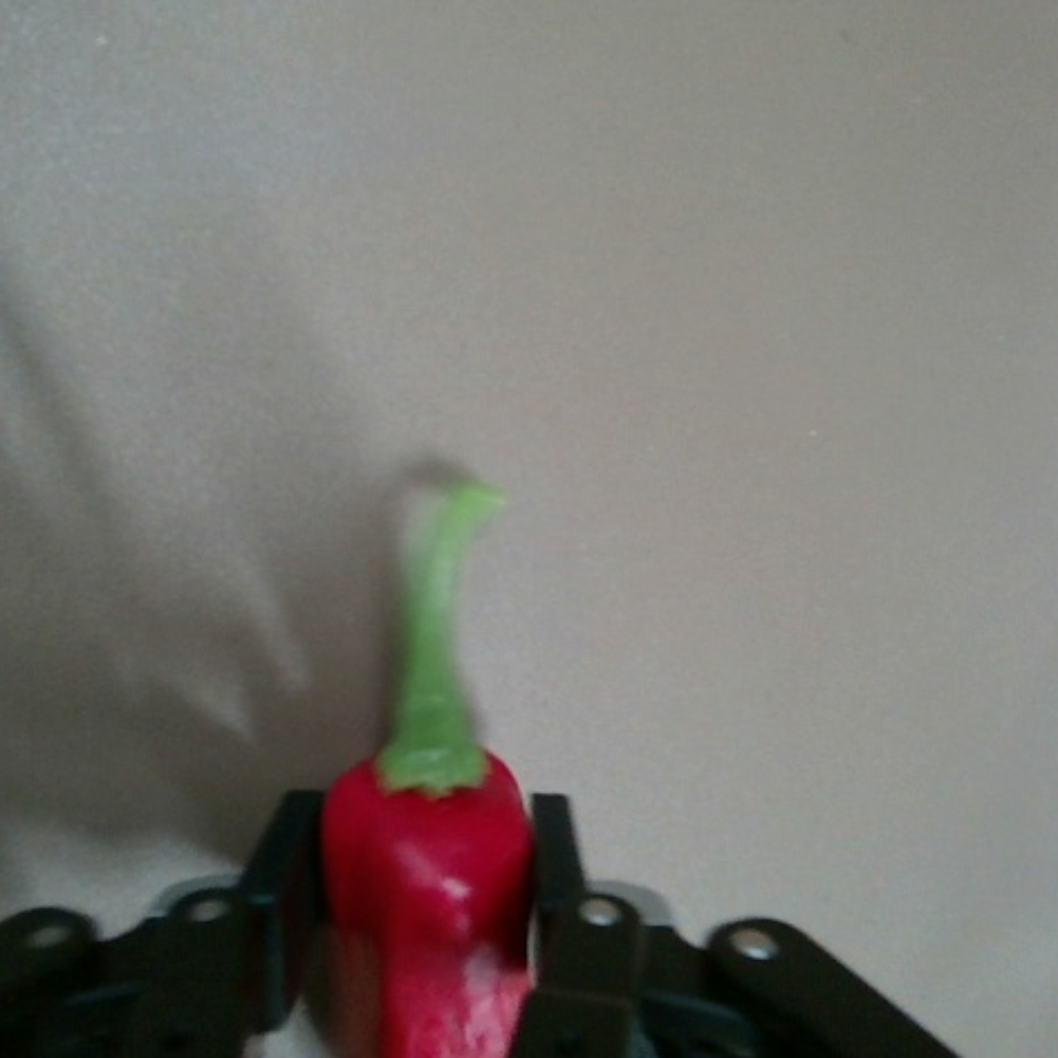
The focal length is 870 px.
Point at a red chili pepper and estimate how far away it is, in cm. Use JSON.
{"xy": [424, 819], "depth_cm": 13.2}
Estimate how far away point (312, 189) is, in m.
0.136
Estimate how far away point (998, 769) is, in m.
0.255
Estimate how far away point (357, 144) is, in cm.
13.7
